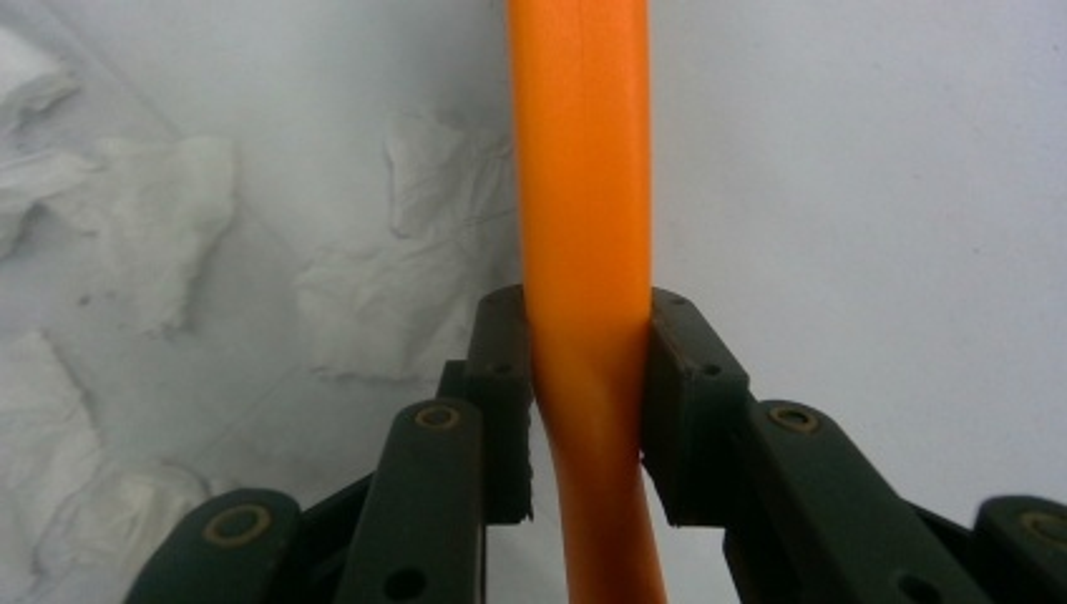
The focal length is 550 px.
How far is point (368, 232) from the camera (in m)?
0.149
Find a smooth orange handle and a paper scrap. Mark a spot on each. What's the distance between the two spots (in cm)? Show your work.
Smooth orange handle: at (580, 41), depth ~ 7.9 cm
Paper scrap: at (49, 444), depth ~ 13.9 cm
Gap in the image plane ~ 15.1 cm
Depth gap = 13.9 - 7.9 = 6.0 cm
Distance = sqrt(gap in the image plane**2 + depth gap**2) = sqrt(15.1**2 + 6.0**2) = 16.2 cm
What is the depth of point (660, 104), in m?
0.161
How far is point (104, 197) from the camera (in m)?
0.138
